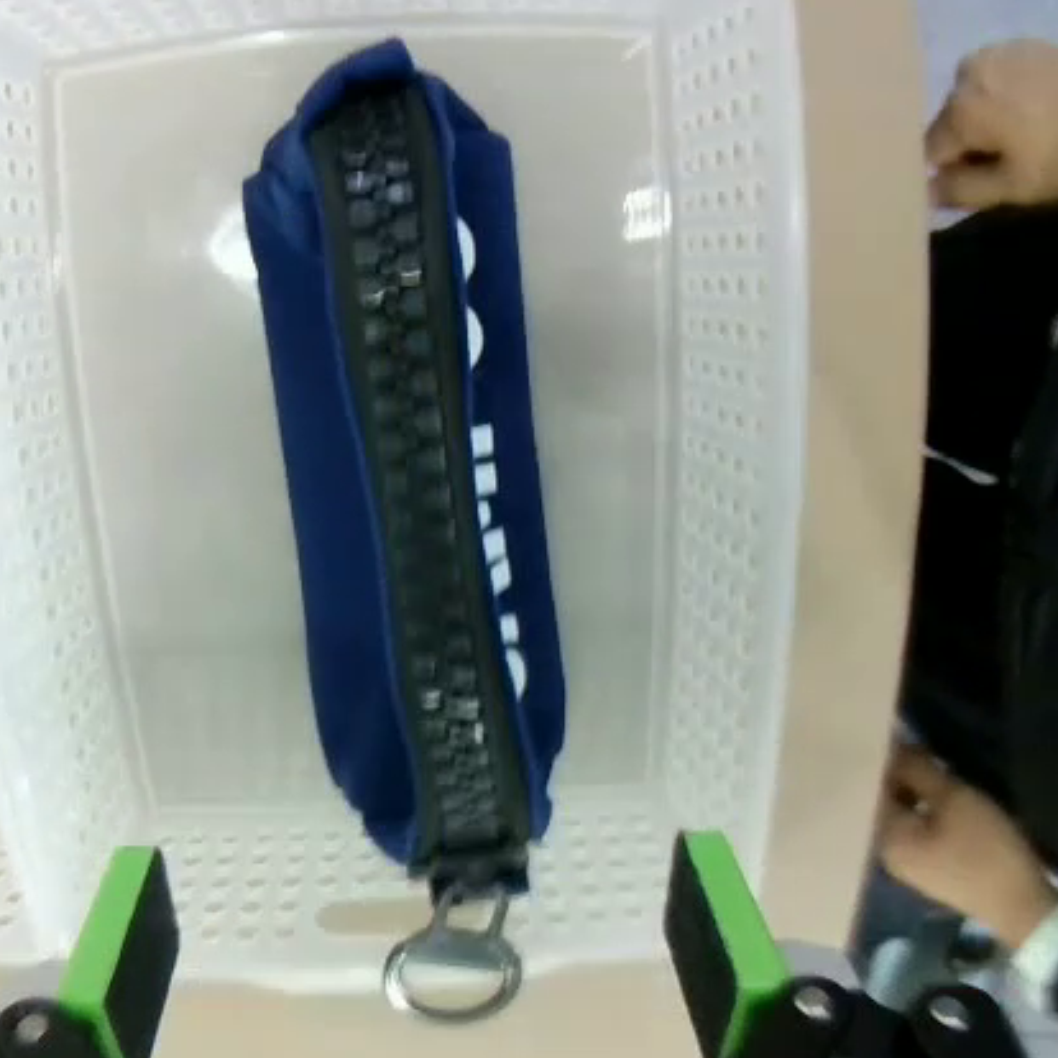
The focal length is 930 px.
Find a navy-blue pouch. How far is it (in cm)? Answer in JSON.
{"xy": [410, 445], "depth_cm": 18.3}
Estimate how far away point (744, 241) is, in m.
0.208
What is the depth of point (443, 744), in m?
0.207
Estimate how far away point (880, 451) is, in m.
0.281
